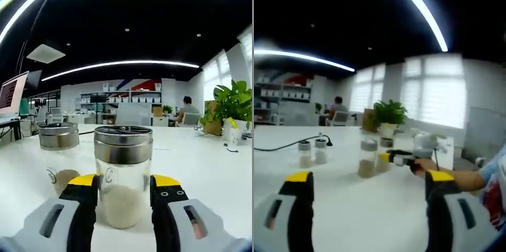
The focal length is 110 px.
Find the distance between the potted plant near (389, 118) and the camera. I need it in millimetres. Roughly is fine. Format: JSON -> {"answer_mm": 1077}
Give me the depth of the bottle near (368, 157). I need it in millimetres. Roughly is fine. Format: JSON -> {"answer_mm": 327}
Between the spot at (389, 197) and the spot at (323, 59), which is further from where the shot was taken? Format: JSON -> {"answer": "spot at (323, 59)"}
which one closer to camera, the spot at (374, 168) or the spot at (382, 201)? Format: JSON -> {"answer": "spot at (382, 201)"}
